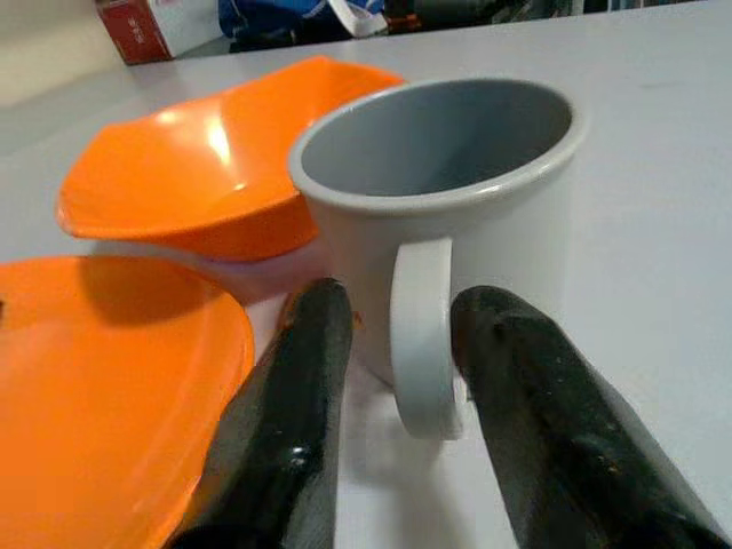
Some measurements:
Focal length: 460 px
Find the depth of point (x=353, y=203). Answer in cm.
About 11 cm
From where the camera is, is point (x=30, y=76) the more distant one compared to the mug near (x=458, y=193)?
Yes
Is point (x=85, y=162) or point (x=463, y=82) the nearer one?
Point (x=463, y=82)
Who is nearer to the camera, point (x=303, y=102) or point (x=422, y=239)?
Point (x=422, y=239)
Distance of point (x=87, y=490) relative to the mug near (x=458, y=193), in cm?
About 14 cm
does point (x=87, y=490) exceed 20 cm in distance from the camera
No
